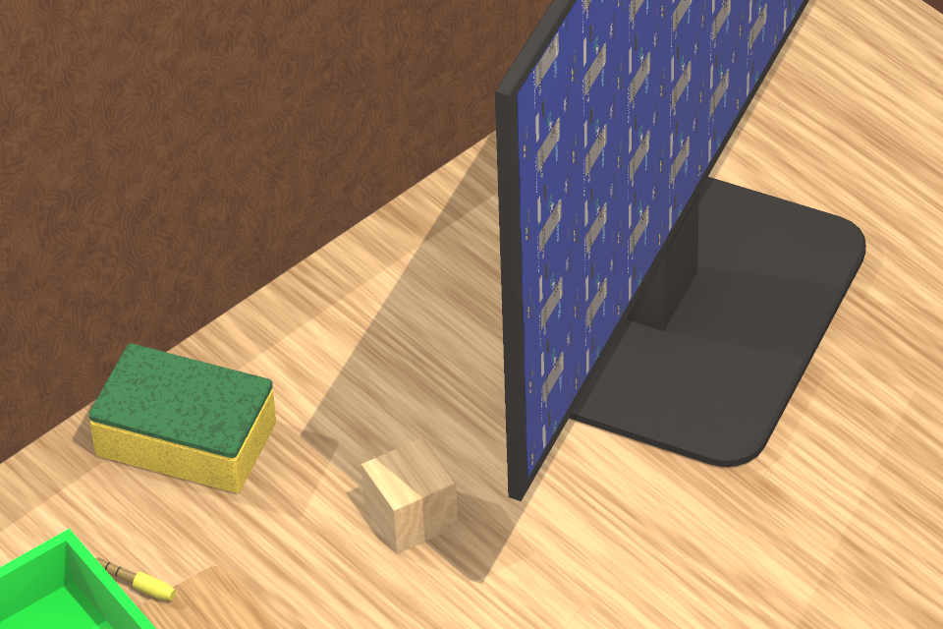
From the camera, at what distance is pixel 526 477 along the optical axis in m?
2.199

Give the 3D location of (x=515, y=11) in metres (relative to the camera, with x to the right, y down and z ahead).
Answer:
(0.034, -0.232, 2.973)

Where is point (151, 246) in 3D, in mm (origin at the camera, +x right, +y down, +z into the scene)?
(-232, -50, 2812)

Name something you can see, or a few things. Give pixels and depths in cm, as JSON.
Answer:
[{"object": "monitor", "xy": [646, 237], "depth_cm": 228.1}, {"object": "plug", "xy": [140, 581], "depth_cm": 229.8}]

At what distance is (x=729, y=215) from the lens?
2.486 metres

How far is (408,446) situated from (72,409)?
591 mm

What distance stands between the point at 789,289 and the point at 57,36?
1.752ft

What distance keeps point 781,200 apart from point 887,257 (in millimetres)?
78

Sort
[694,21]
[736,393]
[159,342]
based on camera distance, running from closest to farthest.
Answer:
[694,21]
[736,393]
[159,342]

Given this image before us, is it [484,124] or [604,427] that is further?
[484,124]

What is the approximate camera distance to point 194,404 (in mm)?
2352

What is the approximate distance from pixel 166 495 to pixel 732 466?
0.344m

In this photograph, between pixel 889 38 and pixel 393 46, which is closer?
pixel 889 38

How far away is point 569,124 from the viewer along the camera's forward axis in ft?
6.795

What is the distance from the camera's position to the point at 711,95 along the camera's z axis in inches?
91.38

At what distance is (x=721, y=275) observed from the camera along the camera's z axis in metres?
2.451

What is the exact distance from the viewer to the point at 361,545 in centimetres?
232.5

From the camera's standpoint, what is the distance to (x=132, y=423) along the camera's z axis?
92.25 inches
